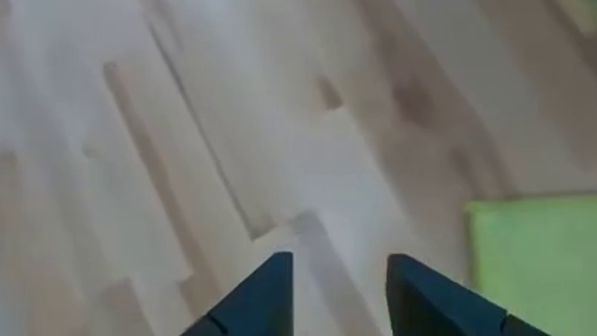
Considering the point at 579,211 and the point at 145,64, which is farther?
the point at 145,64

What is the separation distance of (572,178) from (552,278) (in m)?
0.052

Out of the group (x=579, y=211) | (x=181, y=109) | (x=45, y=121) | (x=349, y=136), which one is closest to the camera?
(x=579, y=211)

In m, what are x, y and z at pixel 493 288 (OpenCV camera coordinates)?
(0.101, 0.063, 0.246)

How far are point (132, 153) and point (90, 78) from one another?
2.47 inches

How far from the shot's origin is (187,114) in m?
0.311

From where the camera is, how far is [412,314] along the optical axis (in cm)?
8.8

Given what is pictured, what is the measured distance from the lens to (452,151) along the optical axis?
0.860ft

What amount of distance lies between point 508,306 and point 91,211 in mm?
262

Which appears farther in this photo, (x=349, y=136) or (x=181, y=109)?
(x=181, y=109)

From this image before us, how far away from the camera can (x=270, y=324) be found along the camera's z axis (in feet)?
0.226

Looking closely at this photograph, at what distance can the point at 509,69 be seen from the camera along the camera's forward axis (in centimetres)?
25.8

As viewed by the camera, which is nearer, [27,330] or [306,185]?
[306,185]

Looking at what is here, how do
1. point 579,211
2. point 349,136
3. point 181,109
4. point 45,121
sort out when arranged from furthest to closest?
point 45,121, point 181,109, point 349,136, point 579,211

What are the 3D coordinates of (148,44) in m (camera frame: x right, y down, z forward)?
(-0.099, -0.081, 0.324)

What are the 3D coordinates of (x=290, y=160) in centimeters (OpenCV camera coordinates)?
(-0.5, -0.4, 28.8)

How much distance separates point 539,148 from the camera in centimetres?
25.0

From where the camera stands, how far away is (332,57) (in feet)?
0.942

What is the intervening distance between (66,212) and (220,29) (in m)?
0.161

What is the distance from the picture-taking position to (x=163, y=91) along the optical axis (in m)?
0.317

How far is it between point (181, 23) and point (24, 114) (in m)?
0.135

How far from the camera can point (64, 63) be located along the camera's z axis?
342 millimetres

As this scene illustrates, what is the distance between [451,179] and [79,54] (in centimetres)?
26.0
